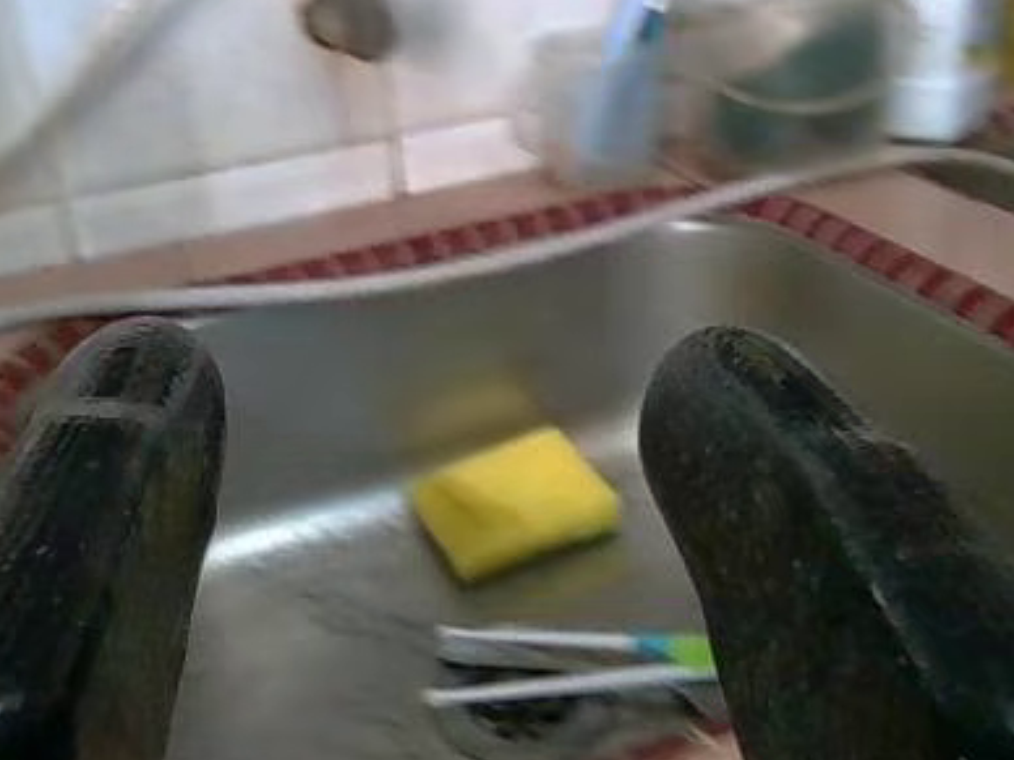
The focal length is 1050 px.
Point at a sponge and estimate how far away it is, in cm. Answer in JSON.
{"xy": [510, 502], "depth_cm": 54.9}
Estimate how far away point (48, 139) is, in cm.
55.3
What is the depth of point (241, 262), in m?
0.558
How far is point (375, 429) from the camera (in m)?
0.563
